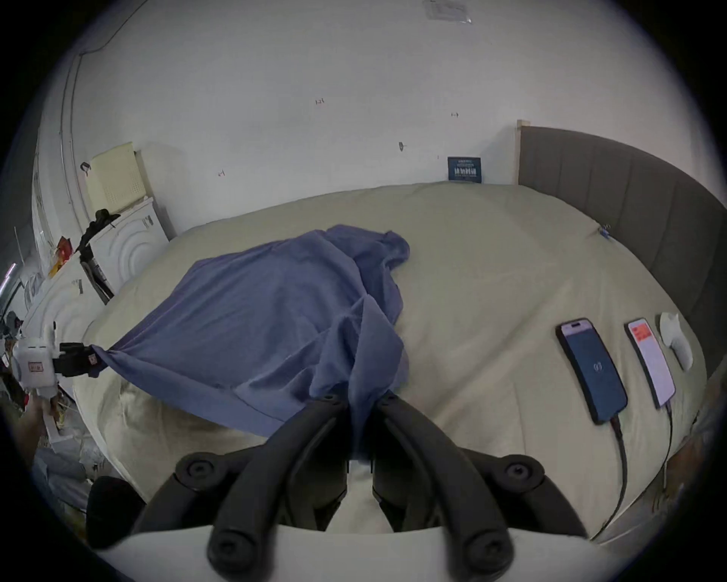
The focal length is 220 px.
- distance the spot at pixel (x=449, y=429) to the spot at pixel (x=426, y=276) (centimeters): 22.9
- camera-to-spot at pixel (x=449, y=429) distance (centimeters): 16.2
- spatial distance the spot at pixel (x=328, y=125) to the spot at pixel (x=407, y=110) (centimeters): 36.9
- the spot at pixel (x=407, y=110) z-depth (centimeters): 73.3
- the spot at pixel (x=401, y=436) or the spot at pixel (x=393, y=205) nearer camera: spot at pixel (x=401, y=436)
